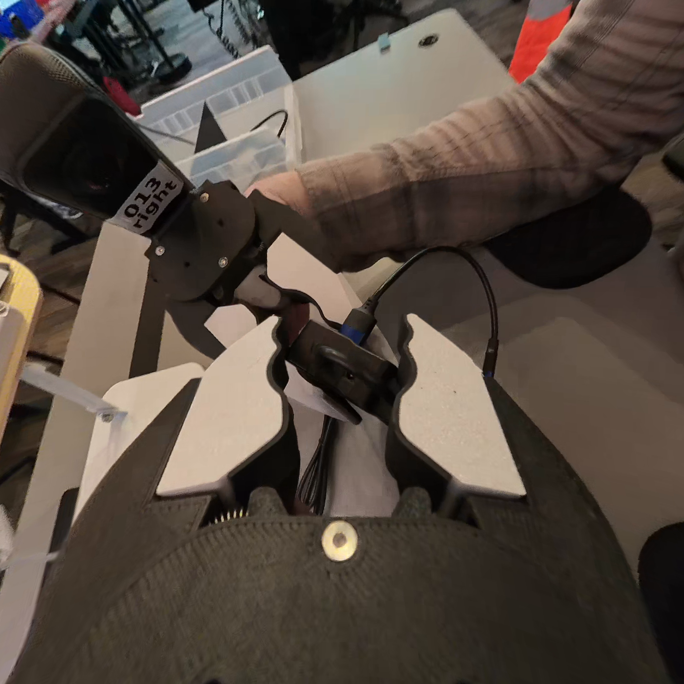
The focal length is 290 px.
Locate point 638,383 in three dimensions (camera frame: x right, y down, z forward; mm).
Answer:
(239, 33, 231)

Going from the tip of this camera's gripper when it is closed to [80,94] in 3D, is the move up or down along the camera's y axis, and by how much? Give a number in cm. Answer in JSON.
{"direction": "up", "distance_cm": 6.8}

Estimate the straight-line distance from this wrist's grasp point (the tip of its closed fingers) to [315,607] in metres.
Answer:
0.112

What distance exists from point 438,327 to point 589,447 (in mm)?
154

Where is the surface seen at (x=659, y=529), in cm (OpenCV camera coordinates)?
(21.6, 12.7, 19.5)

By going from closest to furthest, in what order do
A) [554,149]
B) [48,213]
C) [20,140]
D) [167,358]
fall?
1. [20,140]
2. [554,149]
3. [167,358]
4. [48,213]

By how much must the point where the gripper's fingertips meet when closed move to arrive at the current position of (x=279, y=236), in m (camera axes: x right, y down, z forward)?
(-0.035, -0.048, 0.018)

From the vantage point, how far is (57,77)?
0.088 meters

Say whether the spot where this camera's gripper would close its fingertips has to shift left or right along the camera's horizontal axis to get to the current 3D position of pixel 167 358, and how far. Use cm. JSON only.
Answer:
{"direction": "left", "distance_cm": 23.7}

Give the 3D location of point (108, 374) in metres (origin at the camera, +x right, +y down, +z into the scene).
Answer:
(-0.333, 0.046, 0.409)

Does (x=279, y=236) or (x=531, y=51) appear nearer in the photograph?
(x=279, y=236)

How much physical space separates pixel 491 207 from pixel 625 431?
20.9 centimetres

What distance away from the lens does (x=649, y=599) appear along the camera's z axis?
0.180 metres

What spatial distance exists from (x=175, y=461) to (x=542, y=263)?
0.330 m

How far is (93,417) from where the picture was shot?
386mm

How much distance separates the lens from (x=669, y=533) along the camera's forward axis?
18.7 centimetres

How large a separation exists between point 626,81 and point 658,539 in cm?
30.7

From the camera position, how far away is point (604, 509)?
8.21 inches

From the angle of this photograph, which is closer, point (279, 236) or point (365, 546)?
point (365, 546)

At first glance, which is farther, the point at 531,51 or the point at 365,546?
the point at 531,51

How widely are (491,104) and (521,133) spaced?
3.4 cm

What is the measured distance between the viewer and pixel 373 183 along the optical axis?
0.696ft

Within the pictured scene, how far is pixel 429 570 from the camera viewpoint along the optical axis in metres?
0.045

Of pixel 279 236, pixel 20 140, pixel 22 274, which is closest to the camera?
pixel 20 140

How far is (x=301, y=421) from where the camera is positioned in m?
0.299

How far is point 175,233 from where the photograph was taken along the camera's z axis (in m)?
0.167

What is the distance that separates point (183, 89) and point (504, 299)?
59.2cm
